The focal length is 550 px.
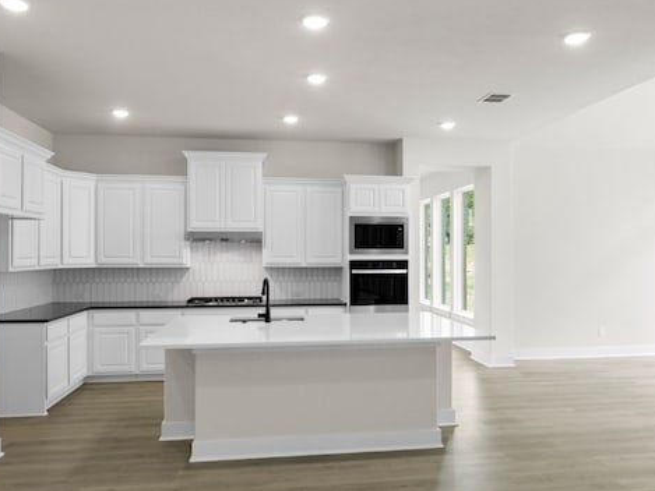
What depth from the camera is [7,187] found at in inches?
167

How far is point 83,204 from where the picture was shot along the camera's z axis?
5896 millimetres

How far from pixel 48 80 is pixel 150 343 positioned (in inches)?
101

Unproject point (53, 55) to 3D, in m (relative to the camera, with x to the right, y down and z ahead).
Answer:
(-1.91, -1.33, 3.83)

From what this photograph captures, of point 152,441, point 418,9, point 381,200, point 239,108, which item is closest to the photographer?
point 418,9

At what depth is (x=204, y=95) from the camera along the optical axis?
4.83 metres

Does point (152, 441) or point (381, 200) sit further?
point (381, 200)

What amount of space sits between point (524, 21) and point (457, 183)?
5.43 meters

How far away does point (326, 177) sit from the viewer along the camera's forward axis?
6.84 metres

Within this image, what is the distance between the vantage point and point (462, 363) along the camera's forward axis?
7004 mm

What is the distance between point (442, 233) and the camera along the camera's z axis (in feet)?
31.5

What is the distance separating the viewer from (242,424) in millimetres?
3734

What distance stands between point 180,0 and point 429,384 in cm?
295

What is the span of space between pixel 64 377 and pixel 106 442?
143cm

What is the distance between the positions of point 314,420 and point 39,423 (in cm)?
242

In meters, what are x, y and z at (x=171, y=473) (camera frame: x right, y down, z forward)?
(-0.99, 1.44, 3.46)

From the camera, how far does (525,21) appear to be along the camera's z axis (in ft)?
10.8

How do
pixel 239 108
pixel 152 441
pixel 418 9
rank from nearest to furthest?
pixel 418 9
pixel 152 441
pixel 239 108

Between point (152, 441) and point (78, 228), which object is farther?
point (78, 228)

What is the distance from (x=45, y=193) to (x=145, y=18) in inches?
106

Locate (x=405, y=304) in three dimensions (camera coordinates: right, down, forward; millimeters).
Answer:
(887, 675, 6279)

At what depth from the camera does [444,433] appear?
4260 millimetres
